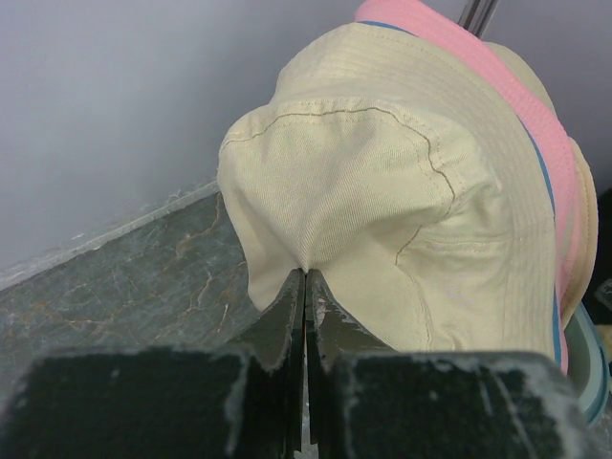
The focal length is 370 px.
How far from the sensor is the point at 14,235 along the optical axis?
38.7cm

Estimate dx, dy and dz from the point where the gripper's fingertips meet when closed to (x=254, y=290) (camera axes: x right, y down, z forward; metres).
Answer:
(-0.025, 0.010, 0.029)

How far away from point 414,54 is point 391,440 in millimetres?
205

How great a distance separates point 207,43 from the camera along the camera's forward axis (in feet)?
1.14

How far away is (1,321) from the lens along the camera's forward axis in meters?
0.41

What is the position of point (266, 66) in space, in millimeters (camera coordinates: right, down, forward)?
(-50, -177, 406)

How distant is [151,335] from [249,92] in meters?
0.29

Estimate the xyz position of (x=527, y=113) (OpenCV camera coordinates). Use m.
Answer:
(0.115, -0.061, 0.197)

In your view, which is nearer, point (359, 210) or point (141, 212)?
point (359, 210)

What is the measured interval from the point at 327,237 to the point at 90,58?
27.8 cm

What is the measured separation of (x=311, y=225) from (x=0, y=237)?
1.298ft

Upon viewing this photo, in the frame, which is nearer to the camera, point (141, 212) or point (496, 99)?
point (496, 99)

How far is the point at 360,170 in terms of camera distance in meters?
0.14

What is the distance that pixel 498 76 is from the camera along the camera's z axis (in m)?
0.20

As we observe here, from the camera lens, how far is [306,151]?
159 mm

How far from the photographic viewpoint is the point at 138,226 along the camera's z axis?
467 millimetres

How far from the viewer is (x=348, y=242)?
15.0 cm

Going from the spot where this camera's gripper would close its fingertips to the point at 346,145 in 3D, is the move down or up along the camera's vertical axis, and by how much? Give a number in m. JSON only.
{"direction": "up", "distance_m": 0.053}

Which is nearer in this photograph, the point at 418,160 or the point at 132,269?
the point at 418,160

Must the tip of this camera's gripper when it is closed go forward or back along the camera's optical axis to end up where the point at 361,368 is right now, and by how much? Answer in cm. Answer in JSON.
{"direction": "back", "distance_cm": 11.6}

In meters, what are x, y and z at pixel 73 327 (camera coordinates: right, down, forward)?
(-0.262, 0.109, 0.406)

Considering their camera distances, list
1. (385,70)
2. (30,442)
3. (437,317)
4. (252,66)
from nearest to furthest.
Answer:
(30,442) → (437,317) → (385,70) → (252,66)

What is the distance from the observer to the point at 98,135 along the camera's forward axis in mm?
354

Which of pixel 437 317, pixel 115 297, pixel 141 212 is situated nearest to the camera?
pixel 437 317

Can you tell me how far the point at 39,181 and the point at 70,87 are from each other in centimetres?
10.7

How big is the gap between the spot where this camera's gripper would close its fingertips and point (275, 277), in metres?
0.03

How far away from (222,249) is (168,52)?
0.739 ft
